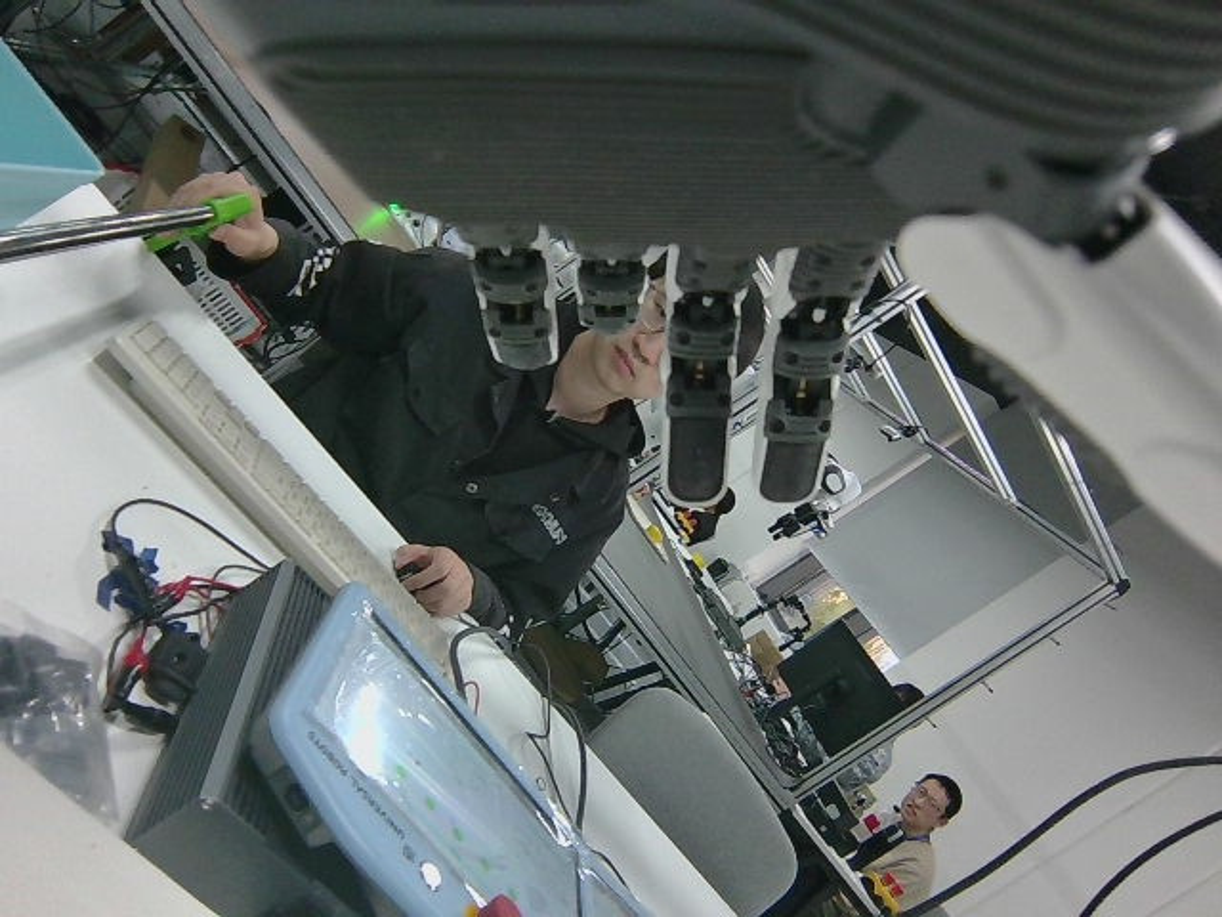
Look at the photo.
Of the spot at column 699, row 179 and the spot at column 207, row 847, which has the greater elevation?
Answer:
the spot at column 699, row 179
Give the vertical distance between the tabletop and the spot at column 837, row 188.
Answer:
37.7 centimetres
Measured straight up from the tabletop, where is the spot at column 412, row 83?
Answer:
34.8 centimetres
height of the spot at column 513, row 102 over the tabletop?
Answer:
35.5 centimetres
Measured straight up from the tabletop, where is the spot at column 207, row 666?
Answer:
2.5 centimetres
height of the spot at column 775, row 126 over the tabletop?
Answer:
37.3 centimetres
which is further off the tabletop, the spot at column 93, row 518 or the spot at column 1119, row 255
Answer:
the spot at column 1119, row 255
